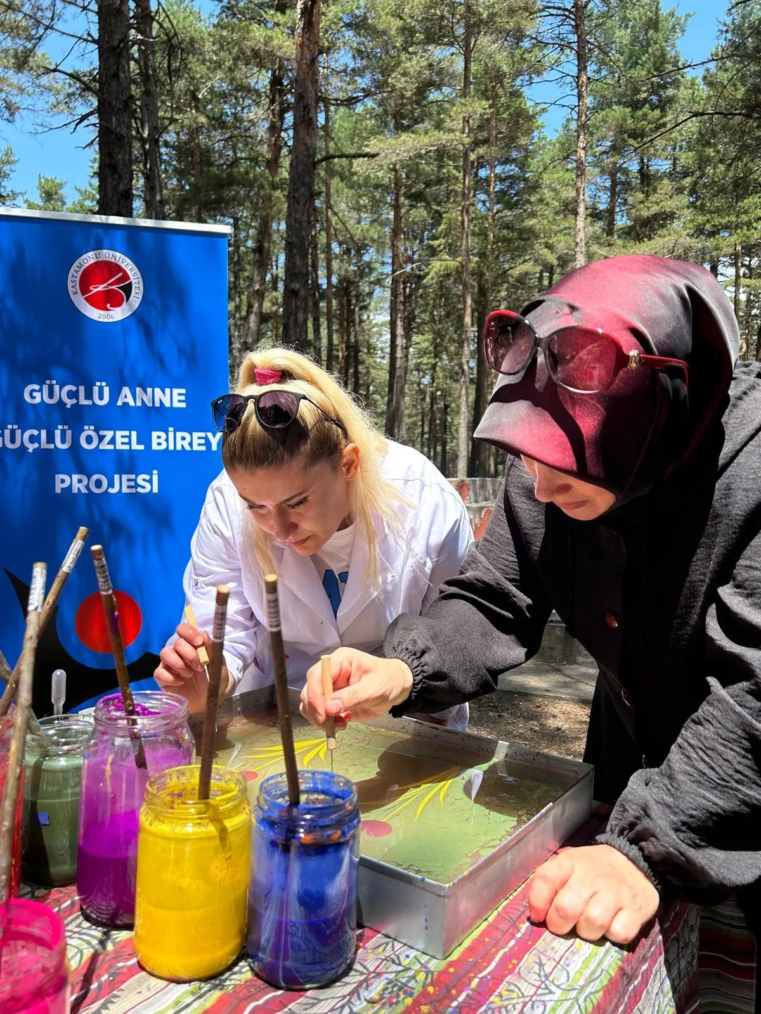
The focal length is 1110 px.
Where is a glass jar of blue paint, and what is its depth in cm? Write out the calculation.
Position in the image: (304, 880)
Edges: (297, 988), (311, 770)
Span in the image = √((311 − 297)² + (988 − 770)²) = 218 px
Physical span ≈ 15.3 cm
Distance = focal length × physical span / span in the image = 1110 × 15.3 / 218 = 77.9 cm
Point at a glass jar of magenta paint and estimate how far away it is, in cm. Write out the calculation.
Position in the image: (122, 796)
Edges: (91, 920), (148, 691)
Span in the image = √((148 − 91)² + (920 − 691)²) = 236 px
Physical span ≈ 18.3 cm
Distance = focal length × physical span / span in the image = 1110 × 18.3 / 236 = 86.1 cm
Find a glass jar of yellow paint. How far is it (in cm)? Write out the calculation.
Position in the image: (192, 874)
Edges: (184, 980), (198, 769)
Span in the image = √((198 − 184)² + (980 − 769)²) = 211 px
Physical span ≈ 14.9 cm
Distance = focal length × physical span / span in the image = 1110 × 14.9 / 211 = 78.4 cm
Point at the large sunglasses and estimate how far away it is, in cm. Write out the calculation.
Position in the image: (563, 353)
Edges: (484, 339), (687, 375)
Span in the image = √((687 − 484)² + (375 − 339)²) = 206 px
Physical span ≈ 17.5 cm
Distance = focal length × physical span / span in the image = 1110 × 17.5 / 206 = 94.3 cm
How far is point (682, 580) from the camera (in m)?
1.002
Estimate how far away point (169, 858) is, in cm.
77.1
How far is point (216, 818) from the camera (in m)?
0.780
